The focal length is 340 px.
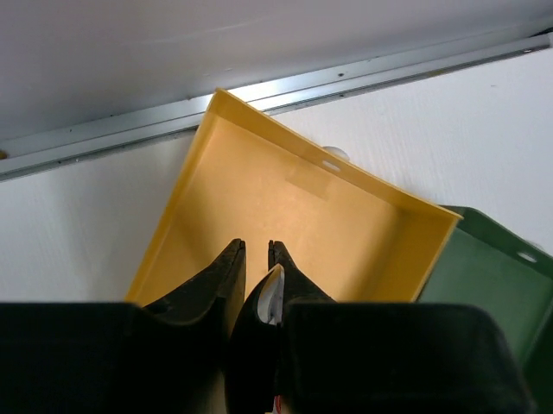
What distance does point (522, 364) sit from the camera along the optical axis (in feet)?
1.054

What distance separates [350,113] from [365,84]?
0.033m

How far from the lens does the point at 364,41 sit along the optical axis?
0.270 metres

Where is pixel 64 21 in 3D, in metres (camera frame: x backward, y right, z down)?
(-0.140, -0.086, -0.079)

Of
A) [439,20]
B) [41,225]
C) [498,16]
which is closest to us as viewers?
[41,225]

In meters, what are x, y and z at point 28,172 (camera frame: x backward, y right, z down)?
(-0.244, -0.175, -0.028)

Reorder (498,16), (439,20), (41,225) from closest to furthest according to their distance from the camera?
(41,225) < (439,20) < (498,16)

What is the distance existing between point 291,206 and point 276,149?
0.047m

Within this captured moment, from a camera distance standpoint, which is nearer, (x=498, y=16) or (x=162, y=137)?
(x=162, y=137)

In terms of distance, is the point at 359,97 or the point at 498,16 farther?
the point at 498,16

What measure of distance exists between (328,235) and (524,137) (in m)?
0.206

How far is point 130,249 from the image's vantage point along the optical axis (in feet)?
0.841

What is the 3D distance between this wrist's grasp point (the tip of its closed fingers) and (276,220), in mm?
123

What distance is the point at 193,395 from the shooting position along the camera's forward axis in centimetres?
6.3

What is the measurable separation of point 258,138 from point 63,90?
0.132 meters

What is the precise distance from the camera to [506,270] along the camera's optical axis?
31.2cm

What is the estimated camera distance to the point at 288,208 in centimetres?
27.3

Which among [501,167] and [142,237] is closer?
[142,237]

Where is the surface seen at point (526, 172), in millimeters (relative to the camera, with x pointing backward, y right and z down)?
(-310, 237, -35)

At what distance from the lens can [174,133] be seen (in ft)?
0.860

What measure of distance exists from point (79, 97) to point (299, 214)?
17.6 cm

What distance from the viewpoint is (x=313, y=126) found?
0.273 meters

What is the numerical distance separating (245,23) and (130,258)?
0.597 feet

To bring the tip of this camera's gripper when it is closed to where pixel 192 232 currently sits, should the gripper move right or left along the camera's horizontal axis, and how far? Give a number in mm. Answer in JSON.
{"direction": "left", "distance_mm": 54}

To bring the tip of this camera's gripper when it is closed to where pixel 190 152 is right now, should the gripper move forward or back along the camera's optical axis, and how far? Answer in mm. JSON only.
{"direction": "forward", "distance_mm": 96}

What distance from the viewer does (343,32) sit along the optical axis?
0.240 meters

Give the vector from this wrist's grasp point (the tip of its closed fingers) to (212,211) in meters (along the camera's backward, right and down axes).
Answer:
(-0.113, -0.039, -0.016)
